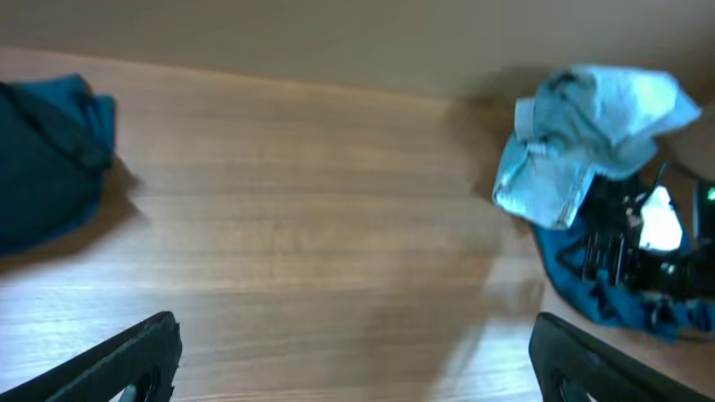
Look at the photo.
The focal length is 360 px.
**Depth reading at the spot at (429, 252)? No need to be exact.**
Around 571 millimeters.

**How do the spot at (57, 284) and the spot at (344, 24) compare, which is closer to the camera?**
The spot at (57, 284).

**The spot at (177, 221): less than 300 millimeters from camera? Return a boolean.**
False

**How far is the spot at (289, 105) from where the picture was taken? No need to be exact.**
Around 635 millimeters.

